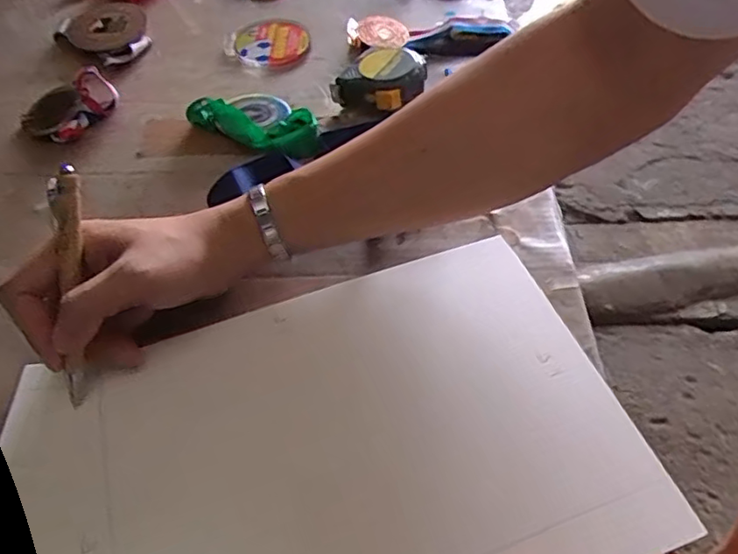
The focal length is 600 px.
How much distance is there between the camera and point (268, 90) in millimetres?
527

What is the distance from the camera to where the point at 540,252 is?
1.292 ft

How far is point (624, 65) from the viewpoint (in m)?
0.304

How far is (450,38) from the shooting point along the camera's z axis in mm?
558

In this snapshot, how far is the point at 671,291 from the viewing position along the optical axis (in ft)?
4.250

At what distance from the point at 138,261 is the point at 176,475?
0.114 m

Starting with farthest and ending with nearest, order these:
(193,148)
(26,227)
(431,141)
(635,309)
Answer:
1. (635,309)
2. (193,148)
3. (26,227)
4. (431,141)

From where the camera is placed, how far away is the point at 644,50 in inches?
11.80

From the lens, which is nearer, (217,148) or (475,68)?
(475,68)

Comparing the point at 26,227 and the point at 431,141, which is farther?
the point at 26,227

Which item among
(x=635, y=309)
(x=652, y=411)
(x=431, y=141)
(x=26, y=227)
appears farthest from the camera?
(x=635, y=309)

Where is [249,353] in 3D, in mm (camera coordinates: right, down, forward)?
(-71, 45, 353)

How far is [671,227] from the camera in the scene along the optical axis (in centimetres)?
142.5

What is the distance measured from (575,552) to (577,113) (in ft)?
0.720

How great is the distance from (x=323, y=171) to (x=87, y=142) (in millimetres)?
249

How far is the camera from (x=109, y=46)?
0.553 m

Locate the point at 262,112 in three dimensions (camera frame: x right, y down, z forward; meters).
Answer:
(-0.088, -0.136, 0.489)

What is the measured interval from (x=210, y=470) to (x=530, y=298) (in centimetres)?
20.8

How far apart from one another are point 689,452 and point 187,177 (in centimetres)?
104.2

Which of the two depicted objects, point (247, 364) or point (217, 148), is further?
point (217, 148)

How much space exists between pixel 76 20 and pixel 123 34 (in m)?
0.056

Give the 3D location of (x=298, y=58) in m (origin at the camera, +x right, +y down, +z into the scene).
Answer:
(-0.065, -0.204, 0.554)

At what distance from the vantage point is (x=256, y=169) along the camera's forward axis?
421 millimetres
